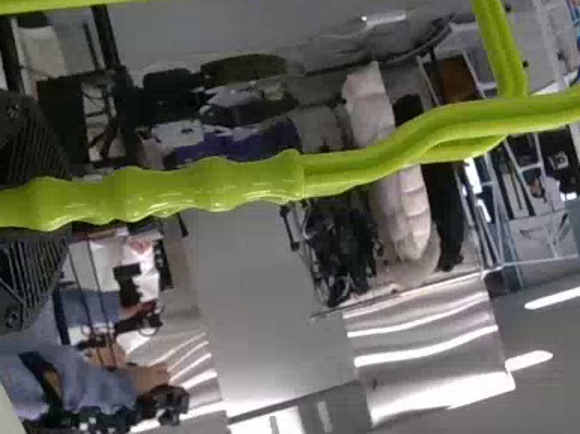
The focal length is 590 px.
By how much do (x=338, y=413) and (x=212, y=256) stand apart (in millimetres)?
1474

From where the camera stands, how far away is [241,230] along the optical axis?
455.3 cm

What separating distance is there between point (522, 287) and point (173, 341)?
675.0 cm

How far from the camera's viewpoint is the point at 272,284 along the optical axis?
444.6cm

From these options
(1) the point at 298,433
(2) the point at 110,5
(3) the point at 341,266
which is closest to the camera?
(2) the point at 110,5

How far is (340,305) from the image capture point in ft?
11.609

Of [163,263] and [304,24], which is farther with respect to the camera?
[163,263]

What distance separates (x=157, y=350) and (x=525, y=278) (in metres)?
6.894

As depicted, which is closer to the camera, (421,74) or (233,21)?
(233,21)

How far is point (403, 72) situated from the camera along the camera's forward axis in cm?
410.0

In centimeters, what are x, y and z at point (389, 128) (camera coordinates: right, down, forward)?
(57.3, -51.2, 342.7)

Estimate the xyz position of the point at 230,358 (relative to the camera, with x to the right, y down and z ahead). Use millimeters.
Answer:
(-434, 1027, 4289)

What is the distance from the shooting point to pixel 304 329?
4.370 m

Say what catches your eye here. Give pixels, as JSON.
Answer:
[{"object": "green handle", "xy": [197, 186]}]

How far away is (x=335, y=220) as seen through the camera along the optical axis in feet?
11.059

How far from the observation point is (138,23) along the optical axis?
8.731 ft

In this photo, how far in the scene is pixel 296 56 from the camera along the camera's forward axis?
352.4 cm

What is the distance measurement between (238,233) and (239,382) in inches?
43.49
